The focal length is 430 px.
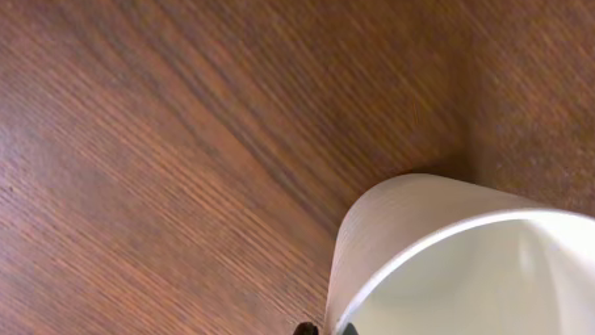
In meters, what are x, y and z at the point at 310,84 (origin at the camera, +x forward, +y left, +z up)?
(0.153, -0.005, 0.029)

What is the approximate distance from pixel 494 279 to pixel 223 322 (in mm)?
106

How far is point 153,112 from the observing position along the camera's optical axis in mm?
157

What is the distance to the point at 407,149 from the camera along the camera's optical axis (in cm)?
15.6

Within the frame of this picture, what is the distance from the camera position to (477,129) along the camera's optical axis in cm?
15.3

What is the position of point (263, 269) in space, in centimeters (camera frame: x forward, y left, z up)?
(16.6, 1.3, -4.0)

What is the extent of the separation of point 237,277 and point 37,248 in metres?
0.076

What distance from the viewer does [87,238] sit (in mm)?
166

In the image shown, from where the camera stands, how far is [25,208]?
6.49 inches

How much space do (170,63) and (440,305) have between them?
133 millimetres

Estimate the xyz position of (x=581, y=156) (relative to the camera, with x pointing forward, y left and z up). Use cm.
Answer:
(15.4, -10.8, 0.4)

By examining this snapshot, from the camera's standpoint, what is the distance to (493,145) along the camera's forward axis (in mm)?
154

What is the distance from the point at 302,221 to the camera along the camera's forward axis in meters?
0.162

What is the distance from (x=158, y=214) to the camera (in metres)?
0.163

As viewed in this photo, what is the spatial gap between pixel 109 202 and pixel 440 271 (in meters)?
0.128

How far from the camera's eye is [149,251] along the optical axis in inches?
6.54

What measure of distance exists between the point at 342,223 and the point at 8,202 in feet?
0.407

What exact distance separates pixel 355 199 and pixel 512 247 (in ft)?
0.196
